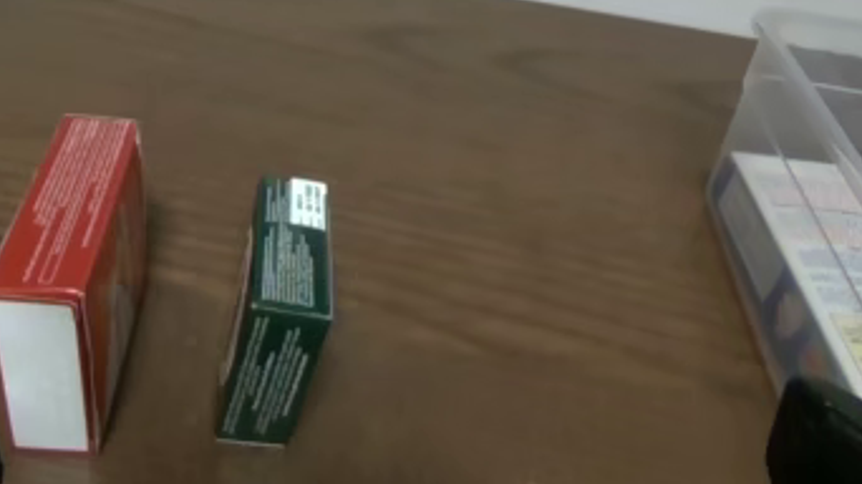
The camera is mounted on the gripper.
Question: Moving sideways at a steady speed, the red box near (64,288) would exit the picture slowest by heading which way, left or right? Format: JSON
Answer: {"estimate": "right"}

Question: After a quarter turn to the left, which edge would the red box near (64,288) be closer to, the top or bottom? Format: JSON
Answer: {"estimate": "bottom"}

